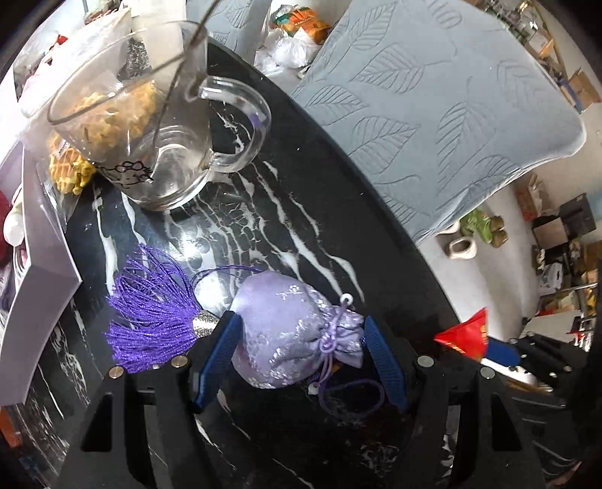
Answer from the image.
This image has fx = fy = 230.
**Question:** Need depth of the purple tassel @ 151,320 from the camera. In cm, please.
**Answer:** 12 cm.

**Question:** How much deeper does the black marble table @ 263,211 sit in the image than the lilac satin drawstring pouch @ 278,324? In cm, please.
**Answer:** 5 cm.

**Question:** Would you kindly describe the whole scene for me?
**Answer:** A gripper with two jaws is positioned around a small drawstring pouch on a dark, marble-patterned table, with a tasselled item beside it. A clear glass mug and a pale container also sit on the table. Beyond the table's edge are a leaf-patterned padded surface, some shoes on the floor and assorted clutter in the background.

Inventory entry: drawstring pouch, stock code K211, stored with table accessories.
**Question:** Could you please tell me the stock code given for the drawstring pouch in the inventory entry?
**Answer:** The stock code given for the drawstring pouch is K211.

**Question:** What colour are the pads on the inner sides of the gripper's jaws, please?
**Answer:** Blue.

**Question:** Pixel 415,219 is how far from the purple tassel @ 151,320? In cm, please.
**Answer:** 38 cm.

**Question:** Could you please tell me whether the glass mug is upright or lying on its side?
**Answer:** The glass mug is standing upright.

